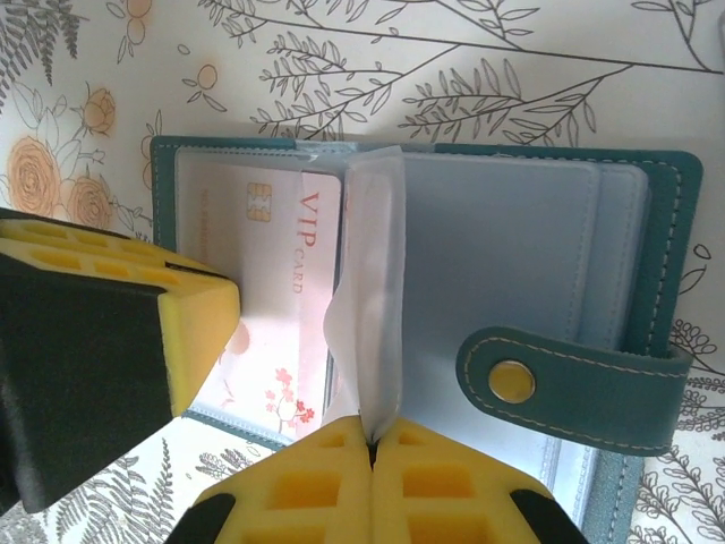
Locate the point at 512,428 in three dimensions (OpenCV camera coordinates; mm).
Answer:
(38, 41, 114)

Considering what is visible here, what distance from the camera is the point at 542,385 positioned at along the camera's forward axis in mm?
92

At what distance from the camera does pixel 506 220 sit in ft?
0.35

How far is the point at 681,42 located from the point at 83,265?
0.467ft

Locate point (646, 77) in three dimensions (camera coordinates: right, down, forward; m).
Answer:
(0.062, -0.043, 0.096)

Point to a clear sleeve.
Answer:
(368,285)

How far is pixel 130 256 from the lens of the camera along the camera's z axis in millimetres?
126

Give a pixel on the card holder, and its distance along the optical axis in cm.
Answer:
(671, 226), 9.6 cm

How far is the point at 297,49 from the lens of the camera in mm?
132

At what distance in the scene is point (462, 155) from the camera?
110 mm

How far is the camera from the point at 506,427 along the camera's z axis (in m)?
0.11

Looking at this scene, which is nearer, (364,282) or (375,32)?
(364,282)

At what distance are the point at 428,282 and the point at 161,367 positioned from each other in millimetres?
71

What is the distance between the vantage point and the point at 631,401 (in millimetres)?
85

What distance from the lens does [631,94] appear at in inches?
3.85

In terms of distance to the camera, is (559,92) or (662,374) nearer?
(662,374)

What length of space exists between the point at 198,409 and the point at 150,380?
0.215 feet

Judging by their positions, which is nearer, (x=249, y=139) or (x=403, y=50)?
(x=403, y=50)
